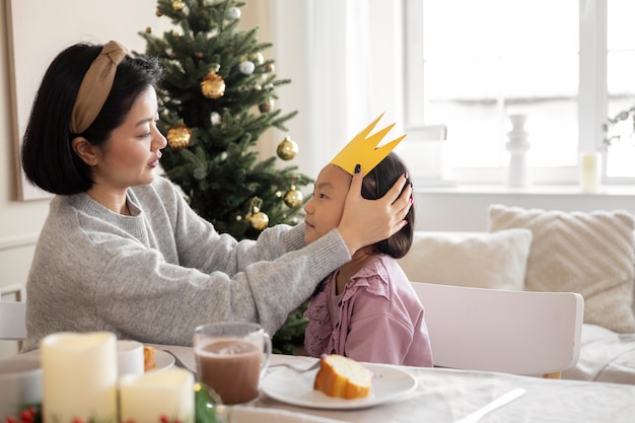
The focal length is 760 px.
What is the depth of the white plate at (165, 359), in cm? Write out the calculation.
Opposite edges: (154, 359), (175, 359)
Actual span: about 3.0 cm
Span in pixels = 175 - 154 = 21 px
Distance = focal length * actual span / span in pixels = 760 * 3.0 / 21 = 108.6 cm
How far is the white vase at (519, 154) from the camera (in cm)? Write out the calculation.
Opposite edges: (518, 113), (517, 187)
Actual span: about 33.7 cm
Span in pixels = sqrt((518 - 517)^2 + (187 - 113)^2) = 74 px
Distance = focal length * actual span / span in pixels = 760 * 33.7 / 74 = 346.1 cm
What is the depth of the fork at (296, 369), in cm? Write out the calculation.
Opposite edges: (268, 368), (320, 364)
Actual span: about 7.5 cm
Span in pixels = sqrt((320 - 268)^2 + (368 - 364)^2) = 52 px
Distance = focal length * actual span / span in pixels = 760 * 7.5 / 52 = 109.6 cm
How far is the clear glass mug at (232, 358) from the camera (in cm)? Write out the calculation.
Opposite edges: (232, 322), (232, 404)
Actual span: about 10.1 cm
Span in pixels = 404 - 322 = 82 px
Distance = focal length * actual span / span in pixels = 760 * 10.1 / 82 = 93.6 cm
